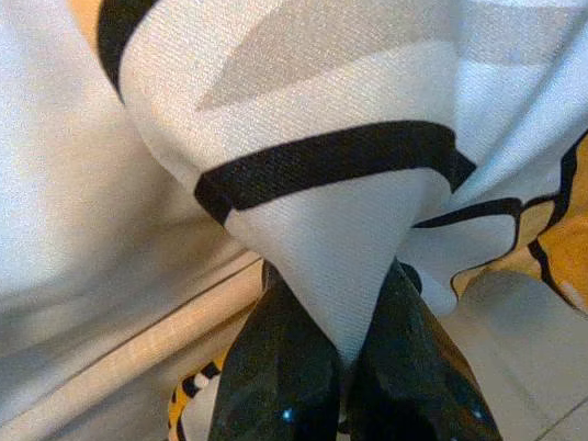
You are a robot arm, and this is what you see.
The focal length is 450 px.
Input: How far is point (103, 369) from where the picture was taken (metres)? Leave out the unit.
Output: 0.127
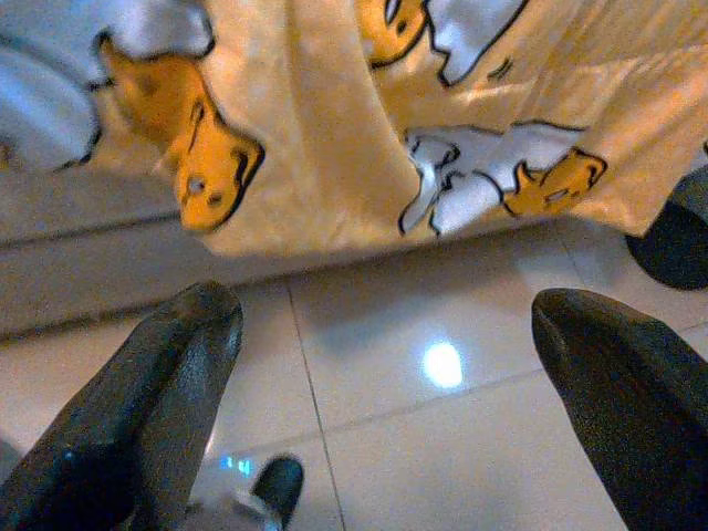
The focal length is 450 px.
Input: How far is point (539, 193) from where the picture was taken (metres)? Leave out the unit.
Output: 0.554
